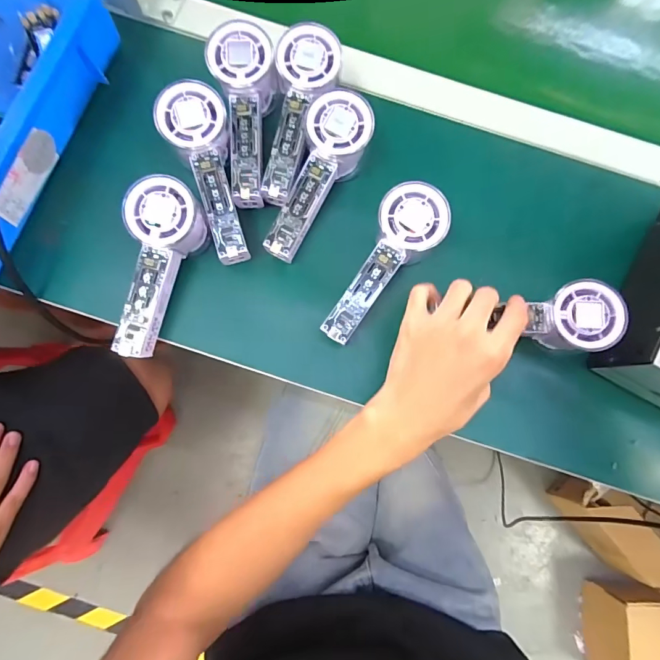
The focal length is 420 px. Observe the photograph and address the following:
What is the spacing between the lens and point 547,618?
3.539 ft

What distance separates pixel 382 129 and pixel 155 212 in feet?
0.771

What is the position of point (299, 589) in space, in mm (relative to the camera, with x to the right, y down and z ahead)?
(-30, 258, 413)

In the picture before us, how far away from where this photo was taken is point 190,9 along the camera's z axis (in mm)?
436

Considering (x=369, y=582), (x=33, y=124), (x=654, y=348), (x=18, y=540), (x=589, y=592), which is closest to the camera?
(x=654, y=348)

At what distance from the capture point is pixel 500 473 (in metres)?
1.108

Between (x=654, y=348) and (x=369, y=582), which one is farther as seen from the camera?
(x=369, y=582)

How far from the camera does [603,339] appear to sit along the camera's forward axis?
1.091 ft

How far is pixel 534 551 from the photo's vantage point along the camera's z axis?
1.080 metres

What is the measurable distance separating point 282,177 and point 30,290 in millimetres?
246

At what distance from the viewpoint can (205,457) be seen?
124.4cm

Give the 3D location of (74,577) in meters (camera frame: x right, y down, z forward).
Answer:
(-0.654, 0.634, 1.067)

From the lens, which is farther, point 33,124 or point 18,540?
point 18,540

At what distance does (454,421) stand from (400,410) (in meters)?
0.040

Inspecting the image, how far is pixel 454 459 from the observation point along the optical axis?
1.136m

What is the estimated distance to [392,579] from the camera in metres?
0.431

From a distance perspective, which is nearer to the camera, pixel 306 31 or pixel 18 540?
pixel 306 31

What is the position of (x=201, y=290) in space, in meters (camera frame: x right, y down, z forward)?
(-0.119, -0.037, 0.389)

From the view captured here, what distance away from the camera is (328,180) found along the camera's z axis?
0.371 m

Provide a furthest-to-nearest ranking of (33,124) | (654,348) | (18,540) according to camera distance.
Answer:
(18,540) > (33,124) > (654,348)

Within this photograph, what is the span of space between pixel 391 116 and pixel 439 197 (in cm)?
13.0

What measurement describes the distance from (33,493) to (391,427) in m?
0.447

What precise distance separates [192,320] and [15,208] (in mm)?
181
